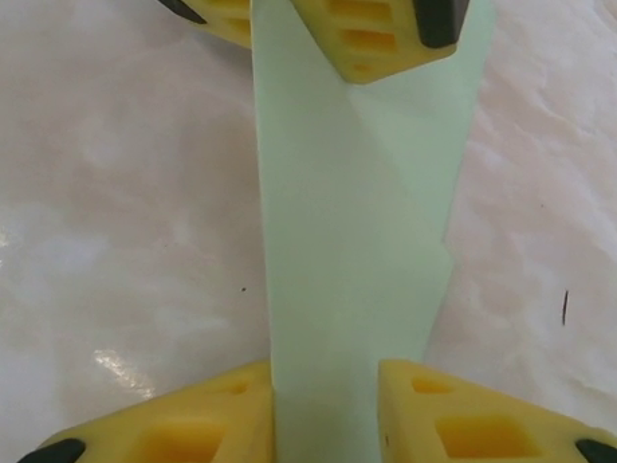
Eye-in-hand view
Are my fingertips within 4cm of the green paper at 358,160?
No.
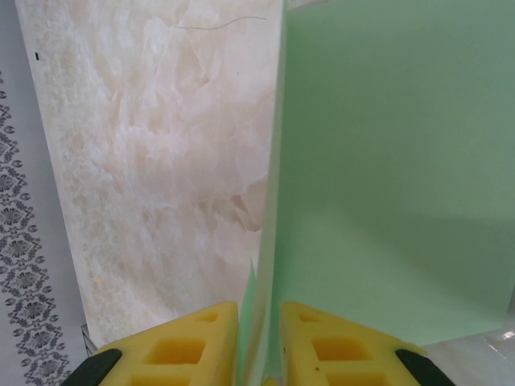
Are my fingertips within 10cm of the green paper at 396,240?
Yes.
